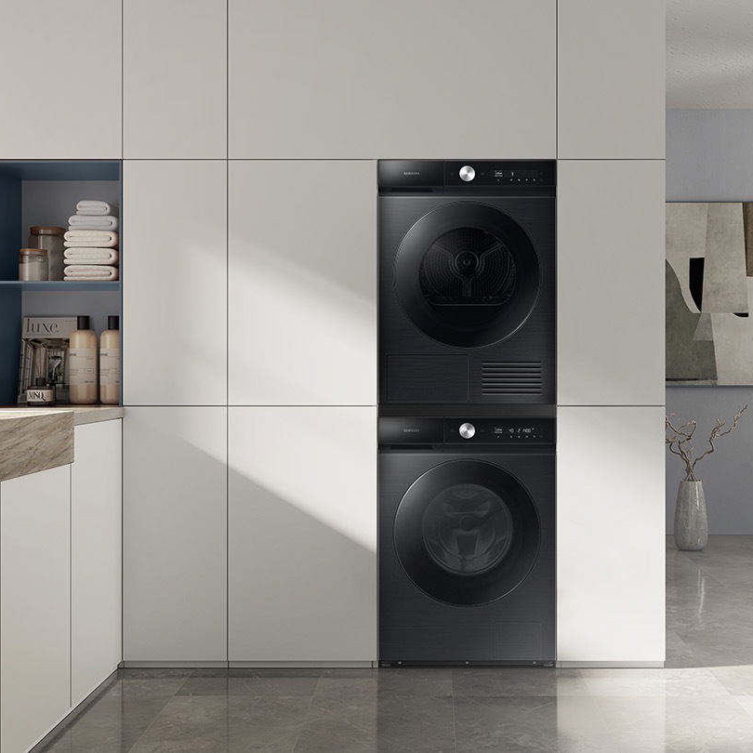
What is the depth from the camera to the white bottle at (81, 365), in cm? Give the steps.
Edge pixels: (83, 315), (83, 404)
True size parallel to the image plane ≈ 30.6 cm
Size in the image = 404 − 315 = 89 px
Focal length ≈ 910 px
Distance = focal length × true size ÷ size in the image = 910 × 30.6 ÷ 89 = 312.9 cm
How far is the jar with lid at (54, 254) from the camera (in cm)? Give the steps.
Edge pixels: (49, 225), (49, 280)
True size parallel to the image plane ≈ 19.1 cm
Size in the image = 280 − 225 = 55 px
Distance = focal length × true size ÷ size in the image = 910 × 19.1 ÷ 55 = 316.0 cm
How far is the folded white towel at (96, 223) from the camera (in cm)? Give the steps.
Edge pixels: (68, 221), (118, 223)
True size parallel to the image plane ≈ 17.2 cm
Size in the image = √((118 − 68)² + (223 − 221)²) = 50 px
Distance = focal length × true size ÷ size in the image = 910 × 17.2 ÷ 50 = 313.0 cm
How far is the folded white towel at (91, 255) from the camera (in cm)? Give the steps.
Edge pixels: (63, 255), (118, 256)
True size parallel to the image plane ≈ 18.5 cm
Size in the image = √((118 − 63)² + (256 − 255)²) = 55 px
Distance = focal length × true size ÷ size in the image = 910 × 18.5 ÷ 55 = 306.1 cm
